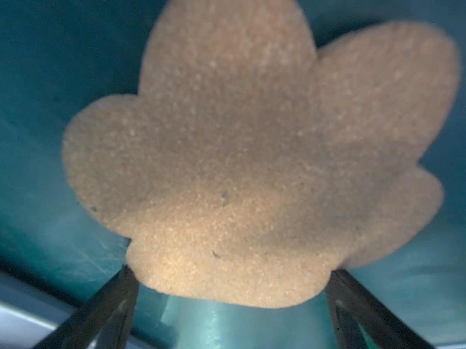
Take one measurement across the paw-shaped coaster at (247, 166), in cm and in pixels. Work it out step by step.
Physical size: about 11.4 cm
Edges: (68, 125), (433, 175)
Size in the image = sqrt((433 - 68)^2 + (175 - 125)^2) = 368 px
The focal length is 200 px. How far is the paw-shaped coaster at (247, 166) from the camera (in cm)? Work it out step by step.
Depth = focal length * physical size / size in the image = 200 * 11.4 / 368 = 6.2 cm
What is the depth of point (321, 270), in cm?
8.7
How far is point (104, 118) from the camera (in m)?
0.055
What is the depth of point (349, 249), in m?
0.082
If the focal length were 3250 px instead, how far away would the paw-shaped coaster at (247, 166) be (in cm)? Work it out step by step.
Depth = focal length * physical size / size in the image = 3250 * 11.4 / 368 = 100.7 cm
